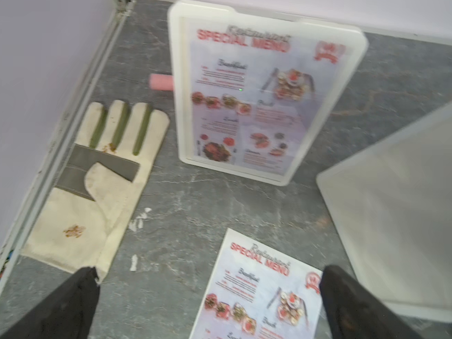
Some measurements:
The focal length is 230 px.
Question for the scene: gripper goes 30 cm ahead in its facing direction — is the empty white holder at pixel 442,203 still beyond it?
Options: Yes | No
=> No
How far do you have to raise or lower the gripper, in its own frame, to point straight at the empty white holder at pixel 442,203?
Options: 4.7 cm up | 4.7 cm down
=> 4.7 cm down
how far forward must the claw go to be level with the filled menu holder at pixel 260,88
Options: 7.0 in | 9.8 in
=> 7.0 in
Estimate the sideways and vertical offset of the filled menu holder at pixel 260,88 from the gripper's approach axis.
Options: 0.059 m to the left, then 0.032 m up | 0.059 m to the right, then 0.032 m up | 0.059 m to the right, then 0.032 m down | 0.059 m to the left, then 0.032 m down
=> 0.059 m to the right, then 0.032 m up
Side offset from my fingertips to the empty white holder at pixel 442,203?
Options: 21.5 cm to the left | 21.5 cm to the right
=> 21.5 cm to the right
